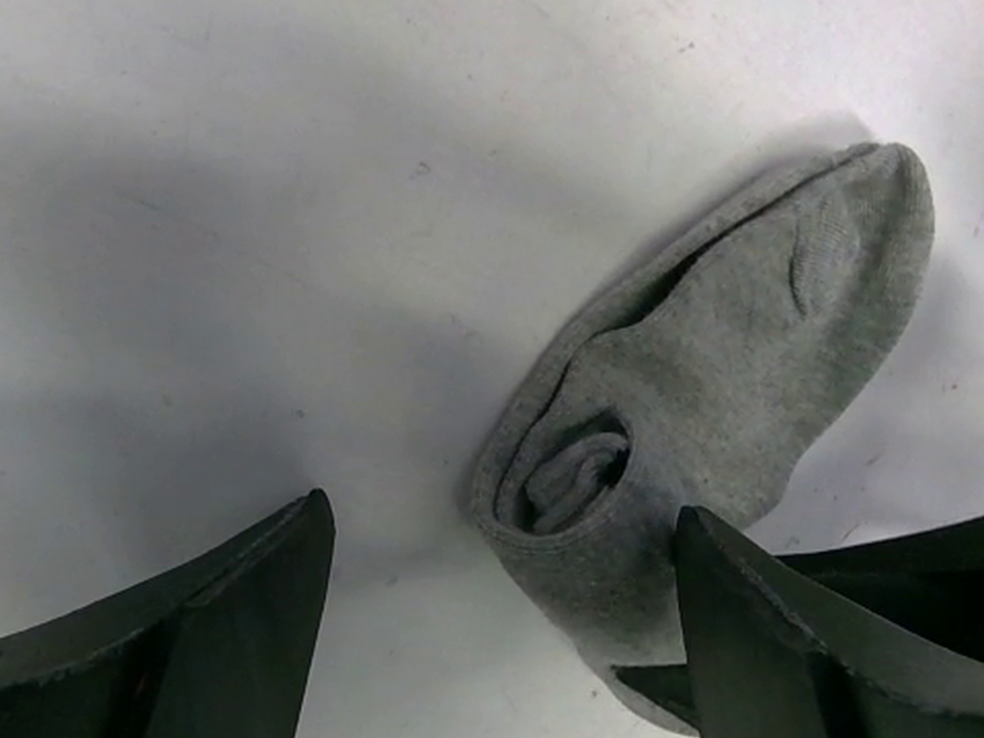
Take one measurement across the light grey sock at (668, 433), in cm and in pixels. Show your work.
Real size ≈ 12.3 cm
Opposite edges: (562, 626), (820, 158)
Size in the image = √((820 - 562)² + (626 - 158)²) = 534 px
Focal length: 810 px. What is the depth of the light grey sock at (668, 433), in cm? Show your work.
Distance from the camera = focal length × real size / size in the image = 810 × 12.3 / 534 = 18.7 cm
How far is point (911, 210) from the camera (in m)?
0.20
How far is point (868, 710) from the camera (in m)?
0.06
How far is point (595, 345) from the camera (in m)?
0.17
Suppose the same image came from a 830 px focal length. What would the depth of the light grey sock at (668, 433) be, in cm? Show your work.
Distance from the camera = focal length × real size / size in the image = 830 × 12.3 / 534 = 19.1 cm
